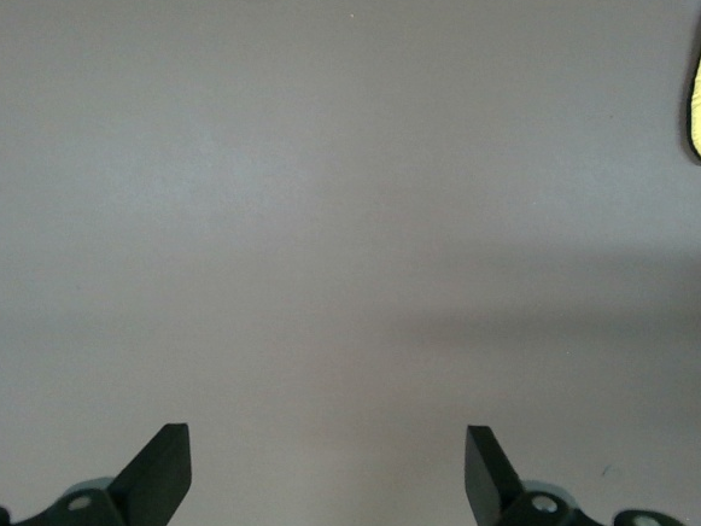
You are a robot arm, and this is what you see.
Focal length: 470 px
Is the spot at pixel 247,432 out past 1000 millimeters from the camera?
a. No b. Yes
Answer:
a.
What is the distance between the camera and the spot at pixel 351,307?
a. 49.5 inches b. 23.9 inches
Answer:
b.
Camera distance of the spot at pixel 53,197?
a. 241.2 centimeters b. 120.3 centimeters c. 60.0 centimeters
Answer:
c.
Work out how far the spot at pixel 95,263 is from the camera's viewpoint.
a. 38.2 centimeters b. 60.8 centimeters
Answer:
b.
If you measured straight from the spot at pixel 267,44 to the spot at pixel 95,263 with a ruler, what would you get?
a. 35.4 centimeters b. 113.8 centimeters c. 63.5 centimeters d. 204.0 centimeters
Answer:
a.
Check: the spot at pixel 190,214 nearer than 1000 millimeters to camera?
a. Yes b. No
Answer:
a.
